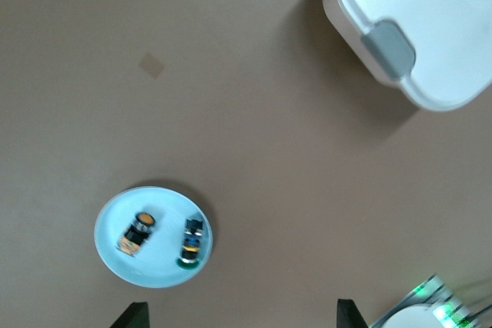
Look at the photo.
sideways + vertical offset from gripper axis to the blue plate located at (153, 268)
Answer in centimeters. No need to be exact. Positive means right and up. [-19, -12]
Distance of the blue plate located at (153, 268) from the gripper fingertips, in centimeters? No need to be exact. 45
